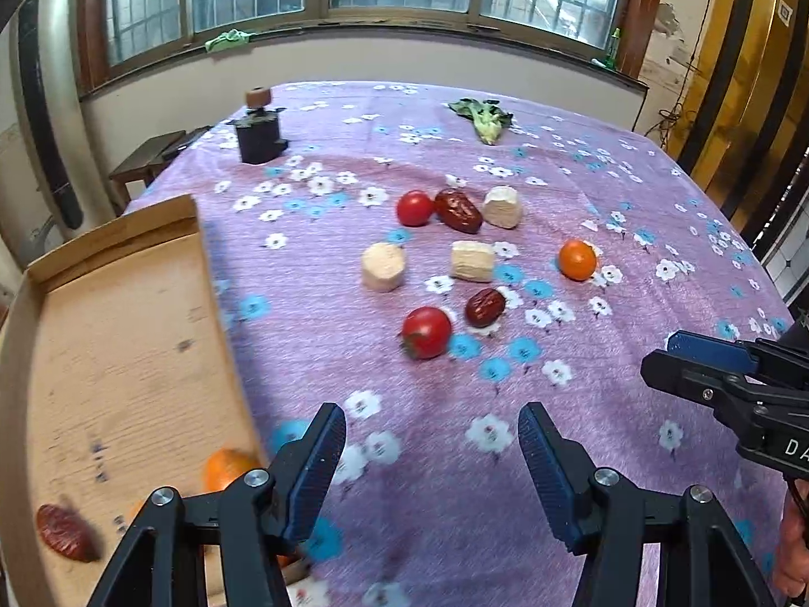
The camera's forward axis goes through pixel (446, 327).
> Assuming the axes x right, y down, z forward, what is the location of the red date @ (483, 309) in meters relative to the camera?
(0.034, -0.007, 0.222)
